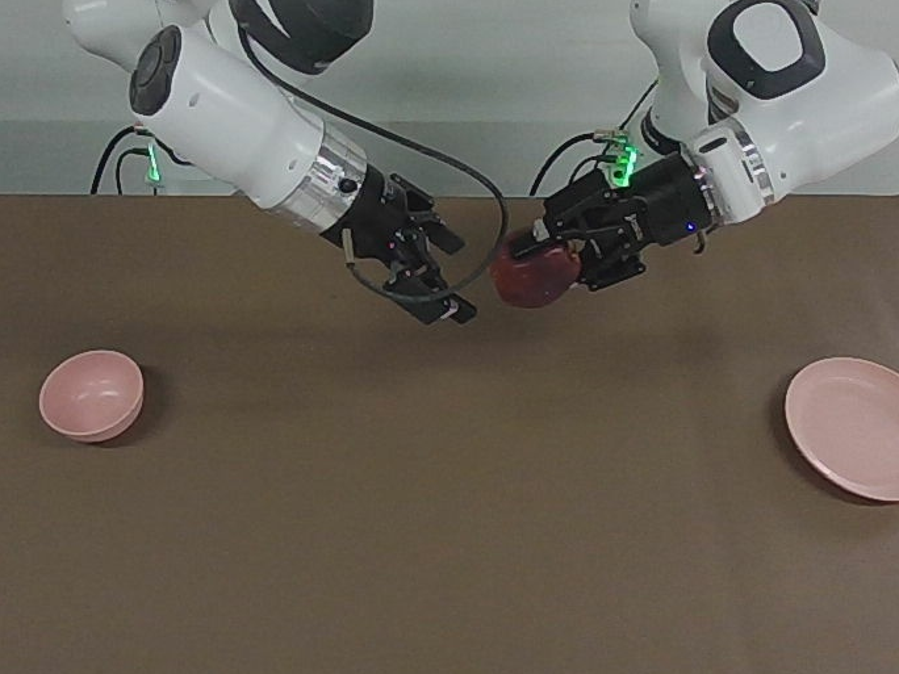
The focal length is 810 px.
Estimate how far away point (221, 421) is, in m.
1.004
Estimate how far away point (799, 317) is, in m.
1.106
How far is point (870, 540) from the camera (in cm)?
92.1
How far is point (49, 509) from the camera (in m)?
0.930
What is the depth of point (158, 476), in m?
0.960
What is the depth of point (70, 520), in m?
0.922
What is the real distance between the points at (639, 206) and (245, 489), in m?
0.549
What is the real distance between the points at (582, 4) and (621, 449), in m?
1.093
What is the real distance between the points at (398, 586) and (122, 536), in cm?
31.9
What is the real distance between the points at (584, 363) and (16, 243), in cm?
83.1
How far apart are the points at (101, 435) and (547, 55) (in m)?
1.286
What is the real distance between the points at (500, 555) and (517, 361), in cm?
26.9
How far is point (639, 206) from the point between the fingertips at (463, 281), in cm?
17.8
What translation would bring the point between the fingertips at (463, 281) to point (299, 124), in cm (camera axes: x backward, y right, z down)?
16.5, -13.5, -10.9
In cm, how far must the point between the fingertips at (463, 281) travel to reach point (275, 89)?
26.8
